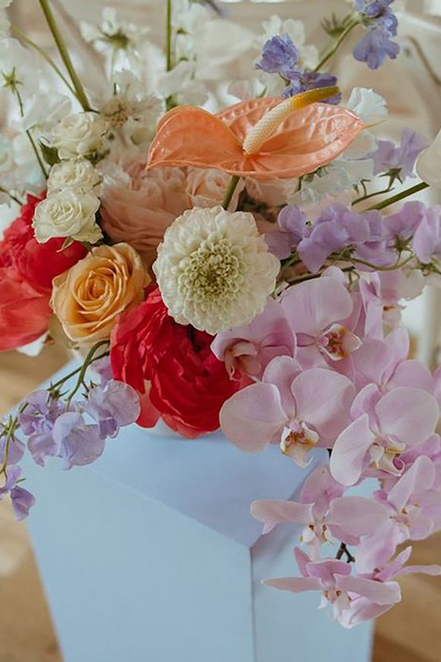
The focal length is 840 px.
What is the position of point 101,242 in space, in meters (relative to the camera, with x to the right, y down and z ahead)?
(-0.09, -0.07, 0.67)

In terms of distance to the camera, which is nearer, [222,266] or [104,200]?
[222,266]

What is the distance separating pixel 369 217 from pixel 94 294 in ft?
0.69

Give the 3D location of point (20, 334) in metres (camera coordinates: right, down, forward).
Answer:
(-0.17, 0.00, 0.72)

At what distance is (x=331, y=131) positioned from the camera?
1.82 feet

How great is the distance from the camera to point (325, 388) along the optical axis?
584 mm

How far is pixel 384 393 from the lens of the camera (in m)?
0.62

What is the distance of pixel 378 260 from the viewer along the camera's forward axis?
0.62 metres

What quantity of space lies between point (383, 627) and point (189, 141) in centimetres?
102

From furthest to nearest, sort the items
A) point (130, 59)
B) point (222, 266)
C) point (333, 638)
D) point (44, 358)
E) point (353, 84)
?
point (353, 84), point (44, 358), point (333, 638), point (130, 59), point (222, 266)

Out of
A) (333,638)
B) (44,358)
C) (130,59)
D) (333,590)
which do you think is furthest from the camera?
(44,358)

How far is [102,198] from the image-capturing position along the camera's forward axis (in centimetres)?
66

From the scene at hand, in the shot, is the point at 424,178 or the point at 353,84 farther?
the point at 353,84

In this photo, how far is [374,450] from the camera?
58 centimetres

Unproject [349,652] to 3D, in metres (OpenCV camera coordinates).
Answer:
(0.18, 0.44, 1.16)

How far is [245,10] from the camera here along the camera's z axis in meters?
1.11

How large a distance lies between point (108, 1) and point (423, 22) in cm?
41

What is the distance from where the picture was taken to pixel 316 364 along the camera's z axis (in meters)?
0.62

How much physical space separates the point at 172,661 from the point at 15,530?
0.65 metres

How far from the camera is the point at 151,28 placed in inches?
43.5

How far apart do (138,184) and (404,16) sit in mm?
525

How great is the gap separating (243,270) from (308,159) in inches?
3.5

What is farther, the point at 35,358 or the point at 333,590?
the point at 35,358
